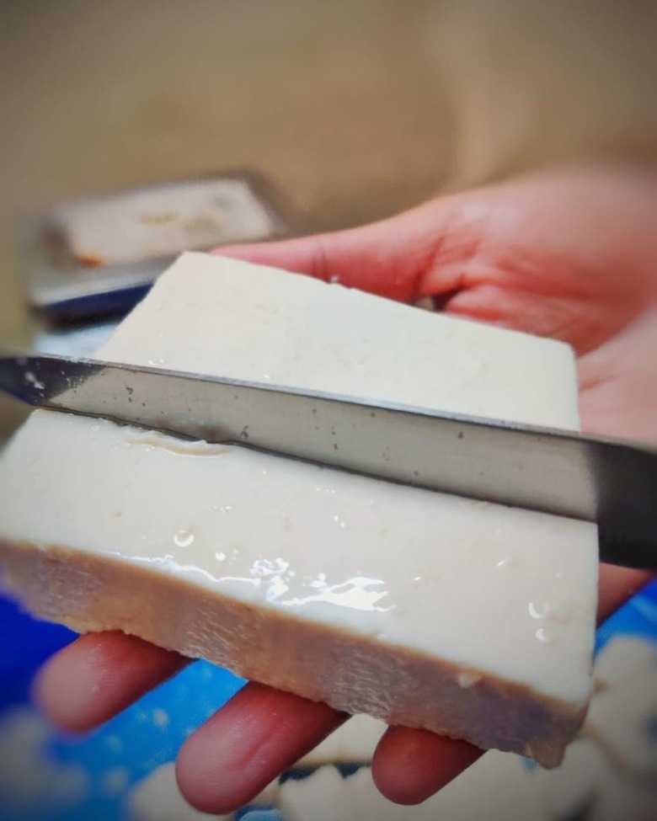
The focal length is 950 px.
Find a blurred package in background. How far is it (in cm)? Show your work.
Position in the image: (140, 240)
Opposite edges: (29, 278), (276, 192)
Apparent size = √((276 - 29)² + (278 - 192)²) = 262 px
True size ≈ 11.5 cm
Depth = focal length × true size / apparent size = 950 × 11.5 / 262 = 41.7 cm
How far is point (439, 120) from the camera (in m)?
0.344
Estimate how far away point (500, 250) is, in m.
0.518
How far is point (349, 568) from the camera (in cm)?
36.3
